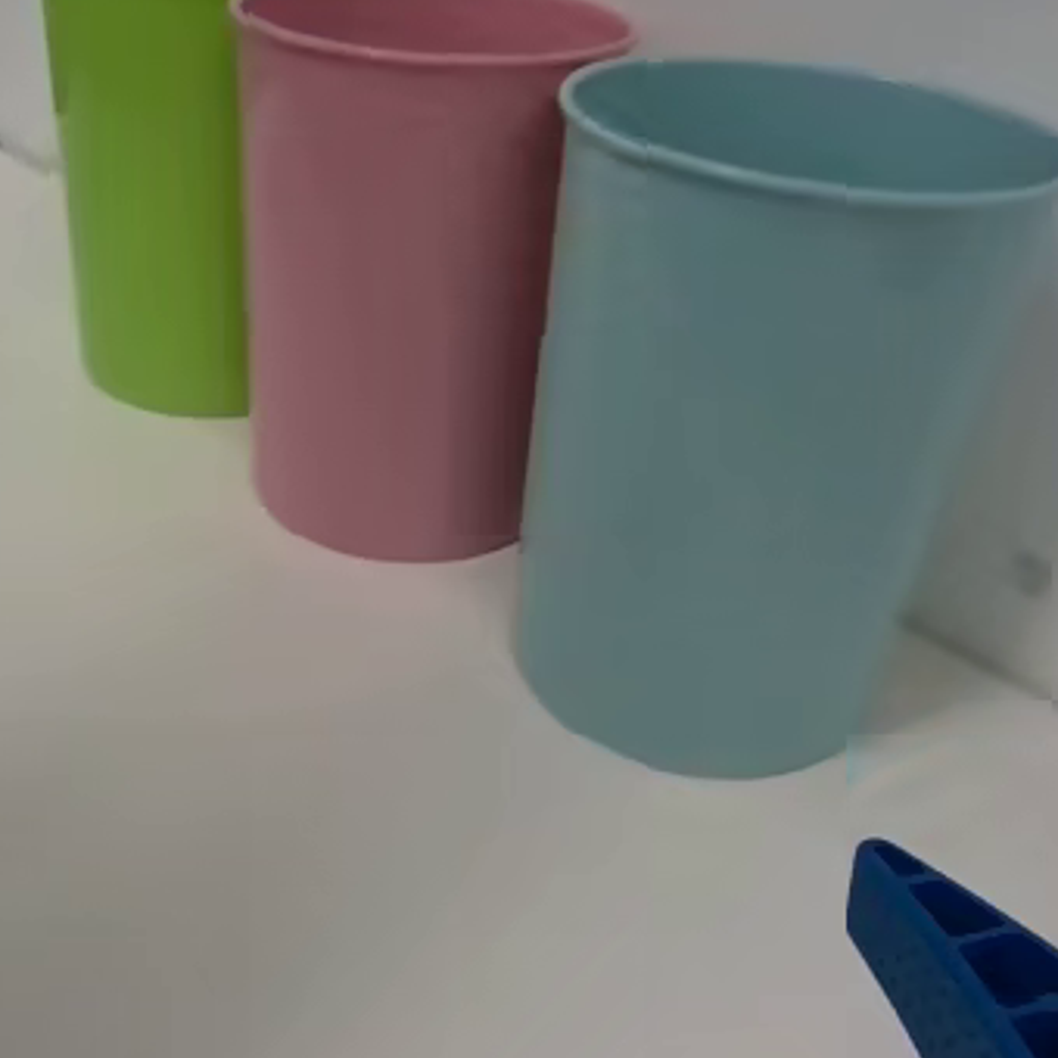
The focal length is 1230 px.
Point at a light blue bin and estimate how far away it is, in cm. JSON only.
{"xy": [770, 474], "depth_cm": 37.9}
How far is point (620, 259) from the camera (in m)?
0.37
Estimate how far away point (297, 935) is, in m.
0.38
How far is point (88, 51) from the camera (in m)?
0.56
